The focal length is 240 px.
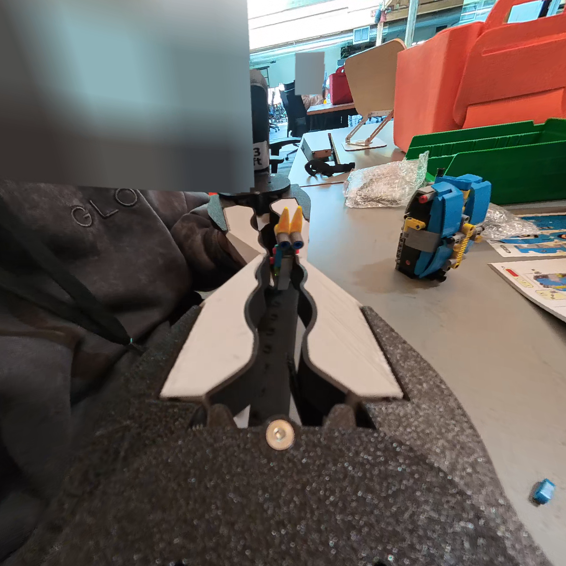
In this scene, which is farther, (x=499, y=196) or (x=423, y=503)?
(x=499, y=196)

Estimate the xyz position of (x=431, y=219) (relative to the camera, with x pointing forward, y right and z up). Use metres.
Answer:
(0.262, 0.164, 0.071)

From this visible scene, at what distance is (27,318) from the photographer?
18.1 cm

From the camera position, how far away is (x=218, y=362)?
7.2 centimetres

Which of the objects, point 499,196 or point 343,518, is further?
point 499,196

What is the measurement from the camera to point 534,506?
142 mm

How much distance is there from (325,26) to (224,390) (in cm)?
685.5

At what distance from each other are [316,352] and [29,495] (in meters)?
0.252

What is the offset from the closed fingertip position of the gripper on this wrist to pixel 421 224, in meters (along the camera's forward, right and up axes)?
(0.116, 0.158, 0.051)

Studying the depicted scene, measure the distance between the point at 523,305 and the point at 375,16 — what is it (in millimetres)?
6922

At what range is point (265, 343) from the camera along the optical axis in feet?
0.782

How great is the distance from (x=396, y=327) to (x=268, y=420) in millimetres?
166

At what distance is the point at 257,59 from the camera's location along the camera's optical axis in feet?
16.195

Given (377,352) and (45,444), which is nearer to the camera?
(377,352)

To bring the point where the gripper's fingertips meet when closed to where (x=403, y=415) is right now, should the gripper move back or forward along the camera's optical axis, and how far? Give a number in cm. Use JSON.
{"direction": "back", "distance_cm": 9.4}

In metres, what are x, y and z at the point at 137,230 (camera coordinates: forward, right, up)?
(0.271, -0.166, 0.060)

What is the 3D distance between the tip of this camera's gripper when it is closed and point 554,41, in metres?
0.746

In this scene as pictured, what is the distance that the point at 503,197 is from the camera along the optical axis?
0.439 meters

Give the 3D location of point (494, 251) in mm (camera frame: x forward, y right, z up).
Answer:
(343, 305, 45)

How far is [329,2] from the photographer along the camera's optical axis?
442.4 cm

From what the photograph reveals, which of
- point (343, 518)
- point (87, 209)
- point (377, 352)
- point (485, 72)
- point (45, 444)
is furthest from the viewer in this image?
point (485, 72)

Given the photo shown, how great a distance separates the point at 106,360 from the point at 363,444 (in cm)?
25.5

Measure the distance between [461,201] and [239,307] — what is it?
26.7cm

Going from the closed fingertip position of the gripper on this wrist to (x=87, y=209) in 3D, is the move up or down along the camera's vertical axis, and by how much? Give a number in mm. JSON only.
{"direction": "up", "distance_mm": 57}

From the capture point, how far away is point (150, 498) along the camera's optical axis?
4.3 centimetres

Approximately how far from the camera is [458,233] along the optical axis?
0.843 ft

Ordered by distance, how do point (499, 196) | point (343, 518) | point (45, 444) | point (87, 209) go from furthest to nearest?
point (499, 196) → point (87, 209) → point (45, 444) → point (343, 518)
